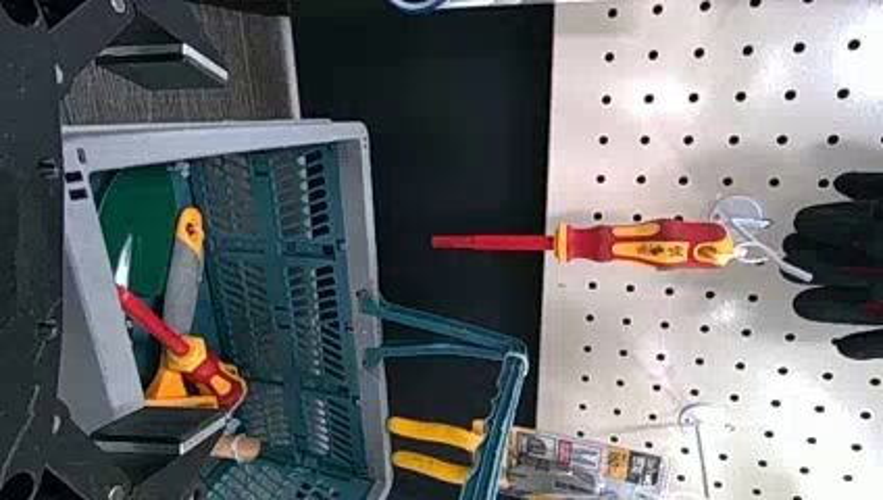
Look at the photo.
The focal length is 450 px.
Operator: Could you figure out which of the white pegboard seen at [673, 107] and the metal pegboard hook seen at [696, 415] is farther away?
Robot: The metal pegboard hook
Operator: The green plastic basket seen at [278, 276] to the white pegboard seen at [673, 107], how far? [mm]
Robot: 318mm
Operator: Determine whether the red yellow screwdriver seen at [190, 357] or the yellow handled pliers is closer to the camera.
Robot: The red yellow screwdriver
